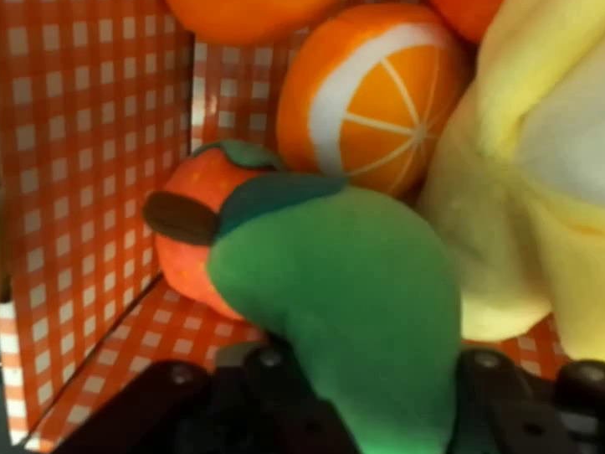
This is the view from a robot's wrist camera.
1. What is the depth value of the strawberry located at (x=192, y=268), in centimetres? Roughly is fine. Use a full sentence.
The strawberry located at (x=192, y=268) is at a depth of 18 cm.
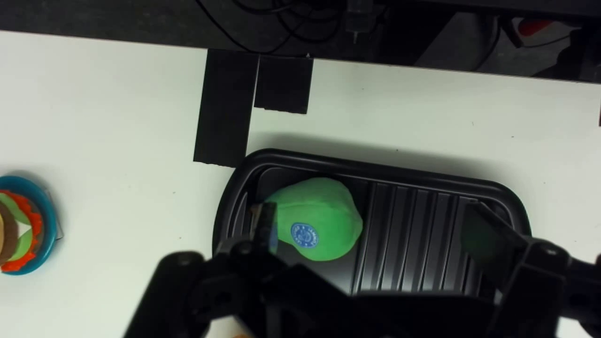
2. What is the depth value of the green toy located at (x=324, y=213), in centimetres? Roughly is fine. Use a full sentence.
The green toy located at (x=324, y=213) is at a depth of 25 cm.
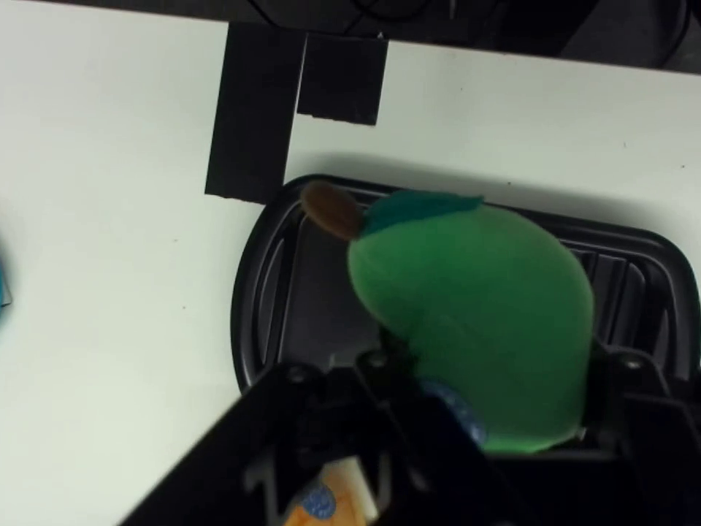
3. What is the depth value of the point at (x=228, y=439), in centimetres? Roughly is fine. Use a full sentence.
The point at (x=228, y=439) is at a depth of 10 cm.
